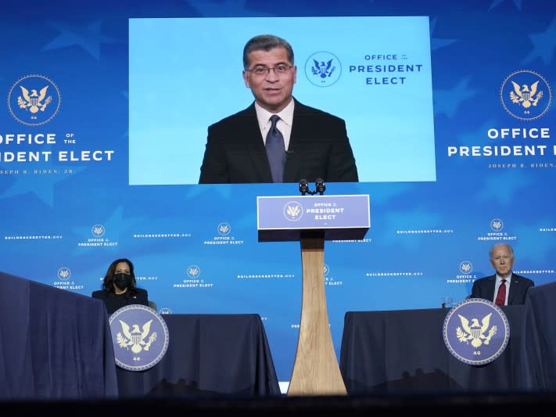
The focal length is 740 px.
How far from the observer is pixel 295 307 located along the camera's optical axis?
659 centimetres

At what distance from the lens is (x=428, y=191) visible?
6.76m

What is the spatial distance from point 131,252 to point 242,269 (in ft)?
3.29

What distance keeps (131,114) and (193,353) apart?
314 centimetres

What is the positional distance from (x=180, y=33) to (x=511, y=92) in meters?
3.14

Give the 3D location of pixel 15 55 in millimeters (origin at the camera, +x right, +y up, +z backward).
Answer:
(-2442, 1417, -6888)

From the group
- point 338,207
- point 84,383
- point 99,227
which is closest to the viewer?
point 84,383

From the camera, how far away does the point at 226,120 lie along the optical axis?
6809 mm

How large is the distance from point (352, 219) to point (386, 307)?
3022 millimetres

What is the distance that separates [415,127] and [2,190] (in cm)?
379

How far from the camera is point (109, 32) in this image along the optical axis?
6860 millimetres

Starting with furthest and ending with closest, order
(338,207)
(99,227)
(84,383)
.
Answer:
(99,227)
(338,207)
(84,383)

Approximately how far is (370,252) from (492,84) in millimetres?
1969

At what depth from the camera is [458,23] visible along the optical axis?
698cm

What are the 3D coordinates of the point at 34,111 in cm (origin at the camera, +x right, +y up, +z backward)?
(-225, 89, -683)

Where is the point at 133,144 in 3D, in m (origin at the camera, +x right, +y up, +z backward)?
(-1.31, 0.58, -6.72)

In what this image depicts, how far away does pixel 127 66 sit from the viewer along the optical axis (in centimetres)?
683

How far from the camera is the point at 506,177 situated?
6.83 m

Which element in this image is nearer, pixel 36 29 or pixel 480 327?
pixel 480 327

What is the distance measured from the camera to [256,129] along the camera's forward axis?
6.83 m

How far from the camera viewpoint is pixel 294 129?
6.85 metres

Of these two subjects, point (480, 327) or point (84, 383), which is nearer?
point (84, 383)

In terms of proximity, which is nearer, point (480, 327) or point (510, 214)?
point (480, 327)
